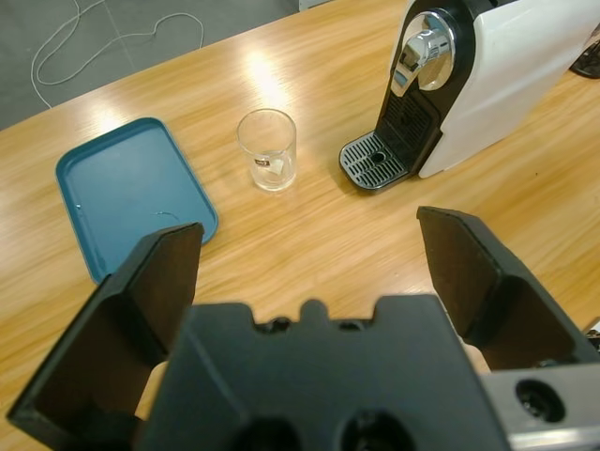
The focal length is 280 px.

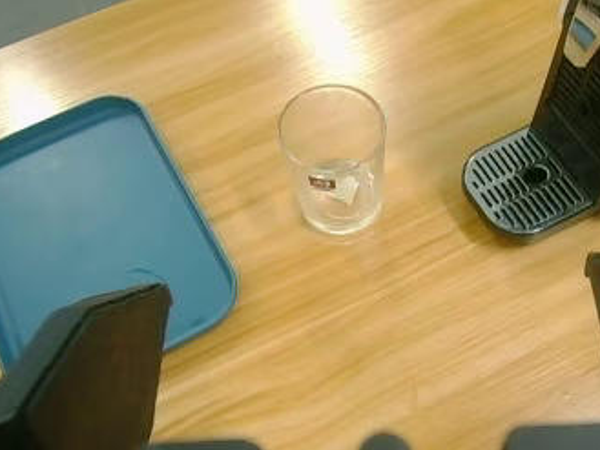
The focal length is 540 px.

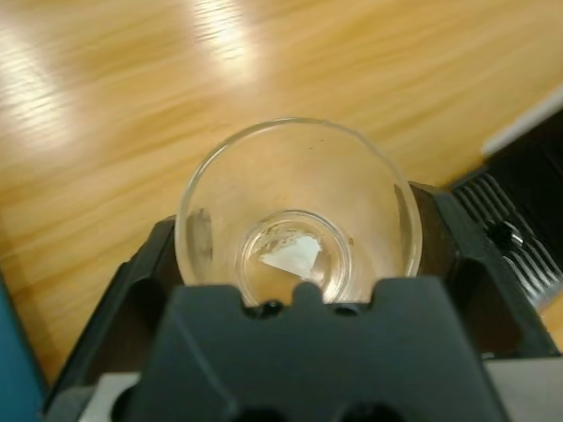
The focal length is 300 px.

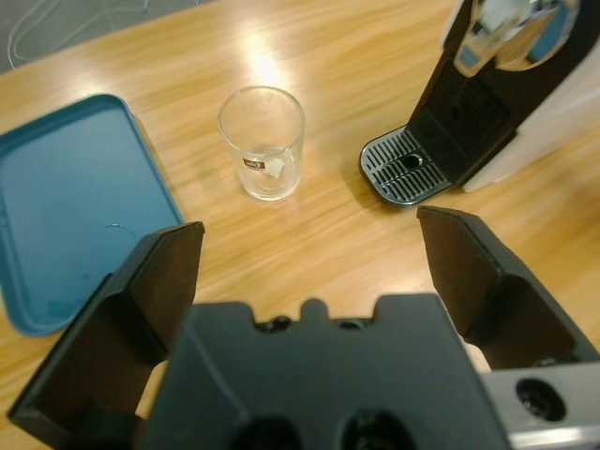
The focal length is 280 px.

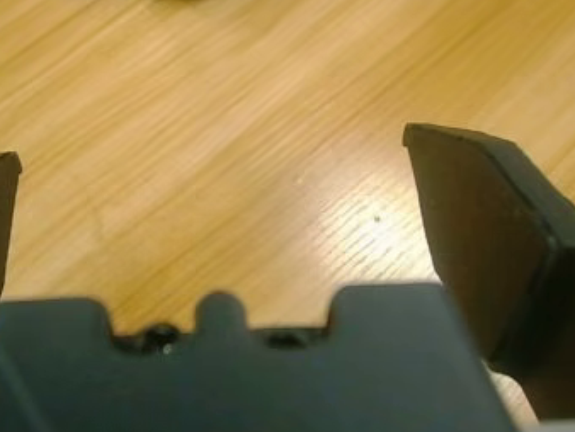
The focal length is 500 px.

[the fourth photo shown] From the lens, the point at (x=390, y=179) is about 11.2 in away.
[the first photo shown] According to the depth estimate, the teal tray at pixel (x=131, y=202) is 15.4 in from the camera.
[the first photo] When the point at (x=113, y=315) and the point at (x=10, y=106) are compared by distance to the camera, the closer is the point at (x=113, y=315).
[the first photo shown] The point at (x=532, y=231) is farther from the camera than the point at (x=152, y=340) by 11.7 in.
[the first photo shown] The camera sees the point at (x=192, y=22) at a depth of 62.7 in.
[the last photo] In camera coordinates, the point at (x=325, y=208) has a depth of 10.5 in.
